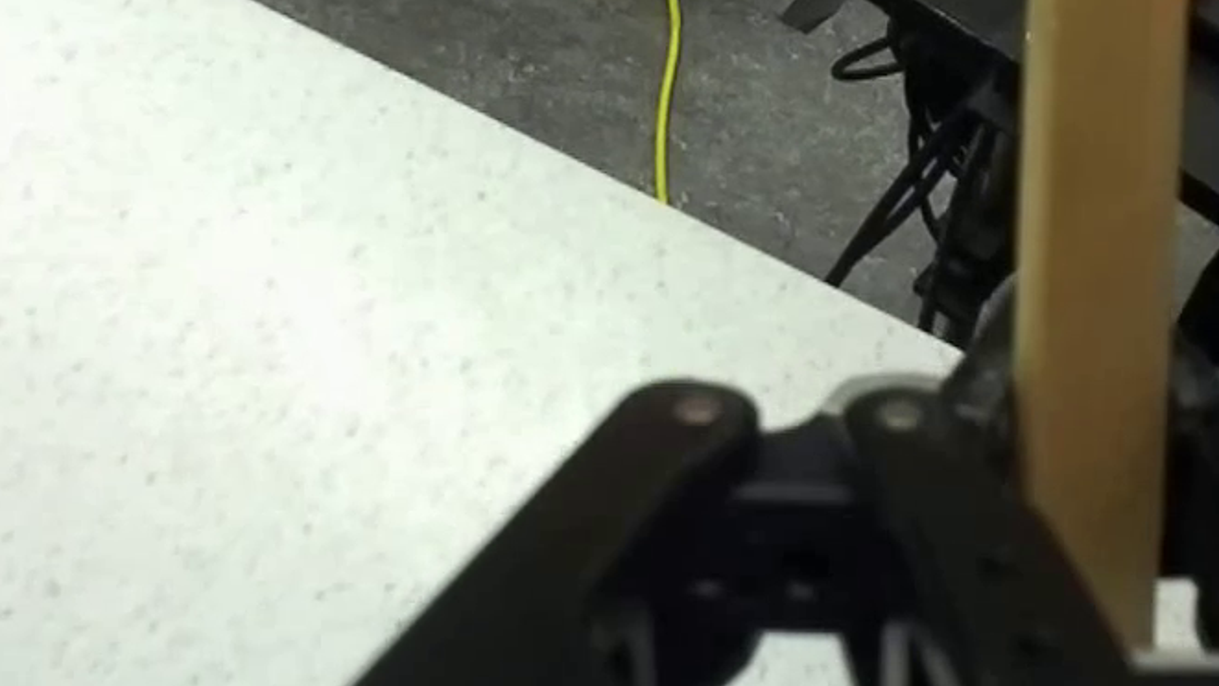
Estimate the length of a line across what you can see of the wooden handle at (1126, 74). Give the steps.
True span ≈ 1.6 cm
Edges: (1022, 69), (1184, 77)
Span in the image = √((1184 − 1022)² + (77 − 69)²) = 162 px
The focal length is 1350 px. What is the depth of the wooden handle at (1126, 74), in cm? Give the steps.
Depth = focal length × true span / span in the image = 1350 × 1.6 / 162 = 13.3 cm
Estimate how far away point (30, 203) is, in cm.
30.6
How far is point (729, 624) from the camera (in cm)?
12.5
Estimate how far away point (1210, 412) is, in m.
0.133
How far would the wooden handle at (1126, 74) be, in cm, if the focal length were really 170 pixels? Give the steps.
Depth = focal length × true span / span in the image = 170 × 1.6 / 162 = 1.7 cm
